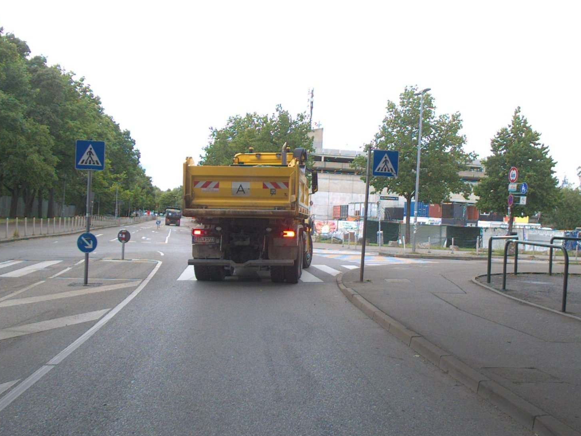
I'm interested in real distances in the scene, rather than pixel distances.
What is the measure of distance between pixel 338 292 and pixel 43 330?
6254 millimetres

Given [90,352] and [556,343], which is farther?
[556,343]

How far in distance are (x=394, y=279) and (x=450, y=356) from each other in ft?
29.5

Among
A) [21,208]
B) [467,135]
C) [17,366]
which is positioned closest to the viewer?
[17,366]

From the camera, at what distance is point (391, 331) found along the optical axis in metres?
8.53

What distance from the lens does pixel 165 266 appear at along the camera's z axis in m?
19.0

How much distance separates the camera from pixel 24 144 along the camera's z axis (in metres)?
48.8

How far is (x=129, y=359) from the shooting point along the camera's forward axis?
679 cm

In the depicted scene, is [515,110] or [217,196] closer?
[217,196]

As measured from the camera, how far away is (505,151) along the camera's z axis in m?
49.5

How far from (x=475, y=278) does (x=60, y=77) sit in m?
51.5

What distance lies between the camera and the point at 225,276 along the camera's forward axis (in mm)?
15211

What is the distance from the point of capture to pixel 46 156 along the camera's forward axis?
51.2 meters

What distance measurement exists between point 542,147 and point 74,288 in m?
43.3

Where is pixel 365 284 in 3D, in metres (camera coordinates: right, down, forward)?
(1.64, 1.39, 14.03)

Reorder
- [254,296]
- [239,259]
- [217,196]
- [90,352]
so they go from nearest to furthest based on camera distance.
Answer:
1. [90,352]
2. [254,296]
3. [217,196]
4. [239,259]

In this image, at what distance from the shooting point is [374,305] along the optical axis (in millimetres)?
10132

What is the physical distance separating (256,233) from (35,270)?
6202mm

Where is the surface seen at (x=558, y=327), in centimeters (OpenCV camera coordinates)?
(365, 141, 871)

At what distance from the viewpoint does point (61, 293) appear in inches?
476

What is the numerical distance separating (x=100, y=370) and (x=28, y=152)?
156ft

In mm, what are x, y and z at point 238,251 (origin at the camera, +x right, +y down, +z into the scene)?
(-1281, 781, 15691)
